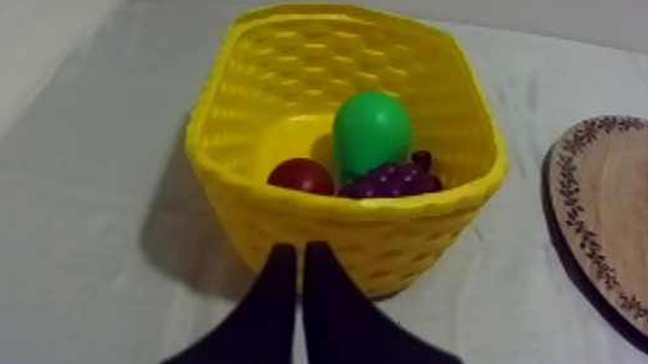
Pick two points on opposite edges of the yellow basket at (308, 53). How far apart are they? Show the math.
Physical span ≈ 17.8 cm
Opposite edges: (193, 113), (501, 181)
Span in pixels = sqrt((501 - 193)^2 + (181 - 113)^2) = 315 px
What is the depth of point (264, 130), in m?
0.41
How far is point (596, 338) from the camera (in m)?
0.26
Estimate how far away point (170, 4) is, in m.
0.65
